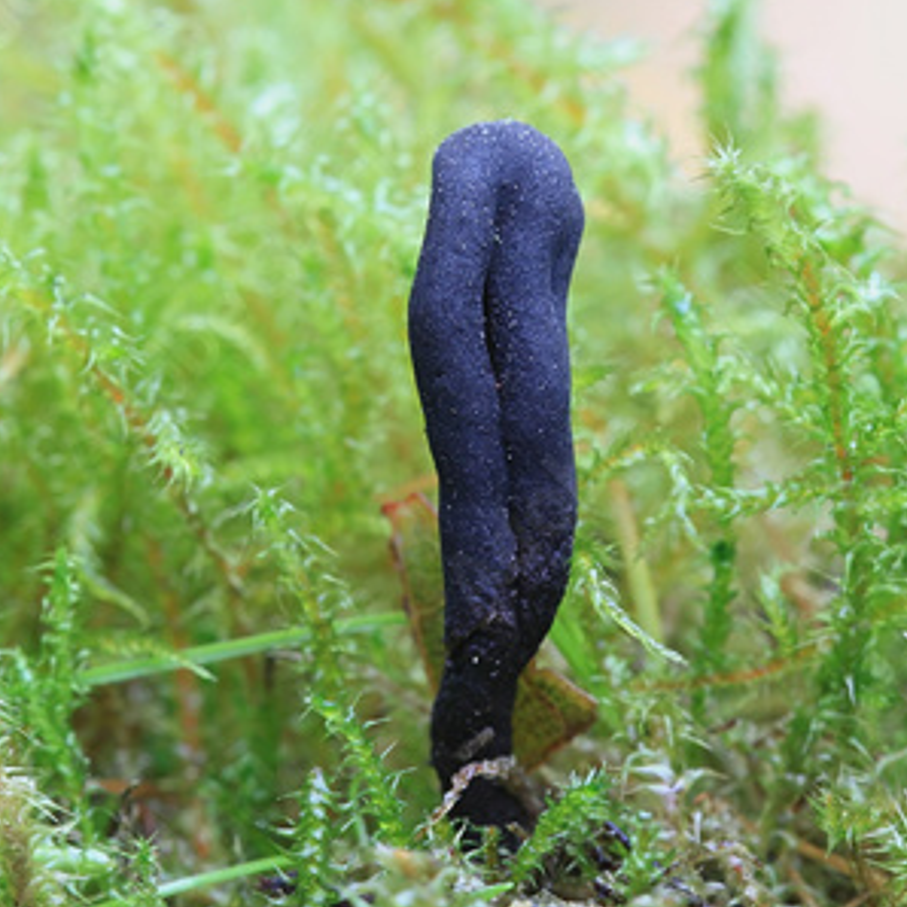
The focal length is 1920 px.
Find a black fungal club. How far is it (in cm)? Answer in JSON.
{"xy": [494, 427], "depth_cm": 12.3}
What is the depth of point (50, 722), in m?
0.14
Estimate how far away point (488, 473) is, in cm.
12.3
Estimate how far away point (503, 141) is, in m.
0.12
